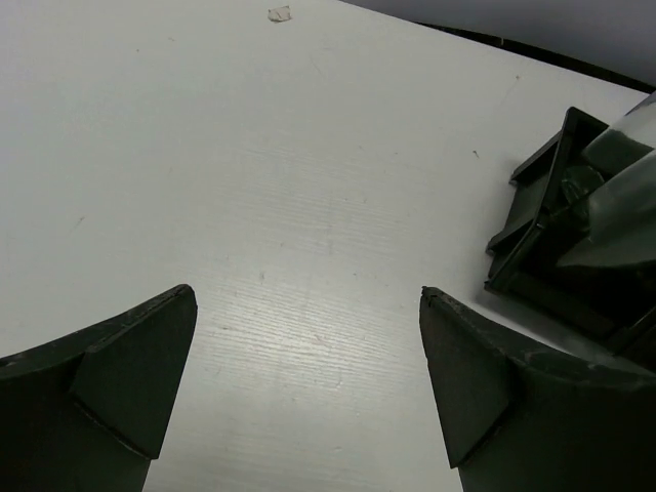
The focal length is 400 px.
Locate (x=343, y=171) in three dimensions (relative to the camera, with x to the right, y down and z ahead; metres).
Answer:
(0.023, -0.075, 0.387)

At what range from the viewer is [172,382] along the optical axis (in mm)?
126

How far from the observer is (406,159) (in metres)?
0.405

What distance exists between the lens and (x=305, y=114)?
0.405 metres

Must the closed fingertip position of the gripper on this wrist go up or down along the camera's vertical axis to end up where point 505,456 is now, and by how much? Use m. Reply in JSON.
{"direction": "down", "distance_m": 0.025}

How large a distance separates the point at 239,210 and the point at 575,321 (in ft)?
0.979

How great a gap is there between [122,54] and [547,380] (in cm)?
45.8

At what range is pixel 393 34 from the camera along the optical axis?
469mm

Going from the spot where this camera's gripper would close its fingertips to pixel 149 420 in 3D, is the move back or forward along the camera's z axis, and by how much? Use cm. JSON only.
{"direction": "back", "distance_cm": 4.0}

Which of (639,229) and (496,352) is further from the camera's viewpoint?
(639,229)

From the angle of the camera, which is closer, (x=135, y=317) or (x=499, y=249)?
(x=135, y=317)

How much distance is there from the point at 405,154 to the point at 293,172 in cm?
11.7

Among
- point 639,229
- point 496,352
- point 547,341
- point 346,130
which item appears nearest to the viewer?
point 496,352

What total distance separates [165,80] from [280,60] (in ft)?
0.392

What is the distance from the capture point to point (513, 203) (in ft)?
1.312

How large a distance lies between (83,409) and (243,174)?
30.6 centimetres

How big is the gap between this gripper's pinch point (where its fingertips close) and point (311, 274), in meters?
0.193

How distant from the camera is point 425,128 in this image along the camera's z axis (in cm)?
42.4

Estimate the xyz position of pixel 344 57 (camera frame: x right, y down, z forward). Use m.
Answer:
(0.027, -0.212, 0.442)

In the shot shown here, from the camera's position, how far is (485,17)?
19.96 inches

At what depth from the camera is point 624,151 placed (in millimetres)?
317

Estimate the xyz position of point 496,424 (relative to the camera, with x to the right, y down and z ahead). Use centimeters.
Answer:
(3.7, 3.7, 8.4)

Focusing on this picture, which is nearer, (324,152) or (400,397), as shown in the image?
(400,397)

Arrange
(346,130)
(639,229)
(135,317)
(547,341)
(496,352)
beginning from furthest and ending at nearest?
(346,130), (547,341), (639,229), (135,317), (496,352)

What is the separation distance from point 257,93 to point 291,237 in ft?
0.525

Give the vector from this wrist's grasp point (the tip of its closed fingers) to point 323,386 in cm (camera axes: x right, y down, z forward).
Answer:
(0.8, 8.9, 16.1)

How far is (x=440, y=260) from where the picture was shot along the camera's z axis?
36.8 cm
